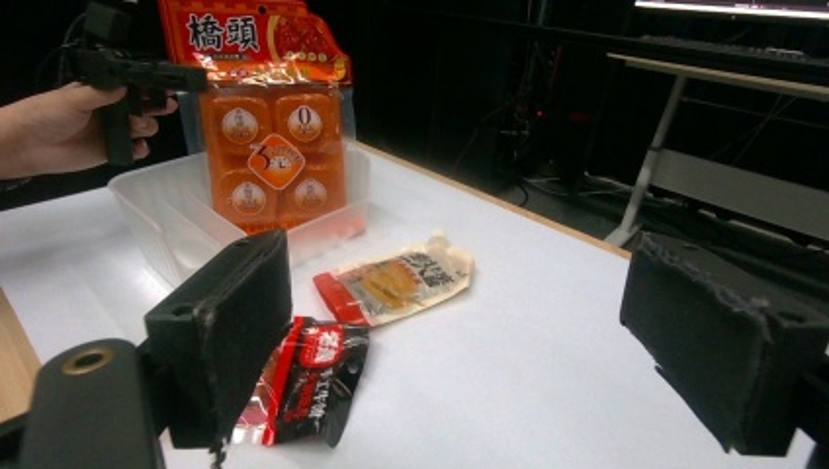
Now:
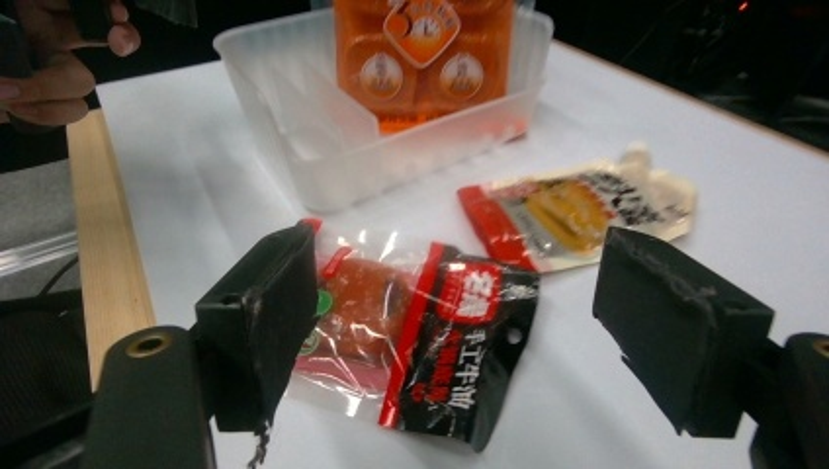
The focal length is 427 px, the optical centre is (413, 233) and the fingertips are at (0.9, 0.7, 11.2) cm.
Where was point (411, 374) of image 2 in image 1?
[283, 405]
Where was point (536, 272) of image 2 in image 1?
[370, 326]
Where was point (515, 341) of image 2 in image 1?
[353, 371]
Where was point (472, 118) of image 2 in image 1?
[320, 223]
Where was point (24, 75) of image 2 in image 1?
out of view
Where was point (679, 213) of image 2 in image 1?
[462, 275]
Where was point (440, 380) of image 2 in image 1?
[303, 404]
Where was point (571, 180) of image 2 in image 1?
[394, 261]
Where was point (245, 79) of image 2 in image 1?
[134, 208]
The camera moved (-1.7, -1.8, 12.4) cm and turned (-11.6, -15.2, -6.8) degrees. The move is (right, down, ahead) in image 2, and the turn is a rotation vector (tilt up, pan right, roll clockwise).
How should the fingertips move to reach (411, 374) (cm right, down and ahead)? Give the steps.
In image 1: (283, 405)
Lens distortion: small
Corrected for the turn = (283, 405) rotated by (11.6, 15.2, 6.8) degrees = (391, 297)
Disparity in y = 297 - 374 = -77 px
Pixels from centre = 297 - 233 = 64 px
Depth = (focal length * move down - pixels from centre * move ahead) / disparity = (427 * (-1.8) - 64 * 12.4) / (-77) = (-768.6 - 793.6) / (-77) = -1562.2 / (-77) = 20.3 cm
Right of the camera = (x - centre x) * depth / focal length = (411 - 413) * 20.3 / 427 = -0.1 cm
Down from the camera = (y - centre y) * depth / focal length = (374 - 233) * 20.3 / 427 = 6.7 cm
Offset = (right, down, depth) - fingertips = (-0.1, 6.7, 20.3) - (0.9, 0.7, 11.2) = (-1.0, 6.0, 9.1) cm
Between the fingers? no
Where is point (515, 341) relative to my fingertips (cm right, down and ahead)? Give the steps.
In image 1: (353, 371)
Lens distortion: small
Corrected for the turn = (353, 371) rotated by (11.6, 15.2, 6.8) degrees = (457, 278)
Disparity in y = 278 - 341 = -63 px
Pixels from centre = 278 - 233 = 45 px
Depth = (focal length * move down - pixels from centre * move ahead) / disparity = (427 * (-1.8) - 45 * 12.4) / (-63) = (-768.6 - 558) / (-63) = -1326.6 / (-63) = 21.1 cm
Right of the camera = (x - centre x) * depth / focal length = (515 - 413) * 21.1 / 427 = 5.0 cm
Down from the camera = (y - centre y) * depth / focal length = (341 - 233) * 21.1 / 427 = 5.3 cm
Offset = (right, down, depth) - fingertips = (5.0, 5.3, 21.1) - (0.9, 0.7, 11.2) = (4.1, 4.6, 9.9) cm
Between the fingers? no
